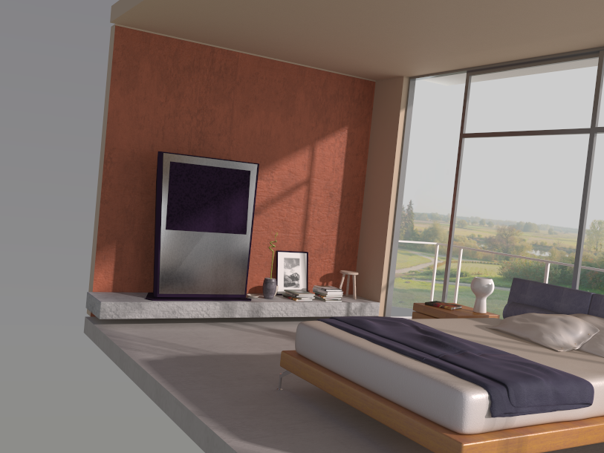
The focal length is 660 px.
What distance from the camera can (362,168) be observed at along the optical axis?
28.9 ft

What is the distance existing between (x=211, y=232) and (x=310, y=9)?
107 inches

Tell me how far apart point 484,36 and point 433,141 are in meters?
19.1

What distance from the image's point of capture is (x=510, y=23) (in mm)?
5610

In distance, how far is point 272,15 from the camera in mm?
6060

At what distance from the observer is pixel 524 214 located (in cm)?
2447

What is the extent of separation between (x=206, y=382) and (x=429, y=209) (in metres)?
20.6

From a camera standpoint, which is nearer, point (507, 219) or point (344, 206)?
point (344, 206)

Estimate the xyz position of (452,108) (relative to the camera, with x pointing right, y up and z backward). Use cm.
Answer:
(564, 440, -2472)

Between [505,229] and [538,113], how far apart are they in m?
4.40

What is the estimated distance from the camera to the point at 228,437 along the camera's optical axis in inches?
160

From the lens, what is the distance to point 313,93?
27.3 ft

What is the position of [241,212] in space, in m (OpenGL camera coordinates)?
(-0.69, 0.16, -7.48)

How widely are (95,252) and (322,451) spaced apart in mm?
4063

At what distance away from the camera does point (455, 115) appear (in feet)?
81.1

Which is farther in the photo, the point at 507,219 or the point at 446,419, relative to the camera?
the point at 507,219

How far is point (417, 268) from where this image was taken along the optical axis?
25099 millimetres

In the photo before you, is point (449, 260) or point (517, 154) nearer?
point (449, 260)

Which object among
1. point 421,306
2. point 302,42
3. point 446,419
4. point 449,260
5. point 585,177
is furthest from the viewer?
point 449,260

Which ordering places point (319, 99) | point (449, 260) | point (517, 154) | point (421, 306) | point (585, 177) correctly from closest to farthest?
point (585, 177) → point (421, 306) → point (449, 260) → point (319, 99) → point (517, 154)

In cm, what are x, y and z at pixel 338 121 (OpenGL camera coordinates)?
(47, 136, -856)

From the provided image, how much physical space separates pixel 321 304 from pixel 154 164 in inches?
102

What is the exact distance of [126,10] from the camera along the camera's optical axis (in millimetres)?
6434
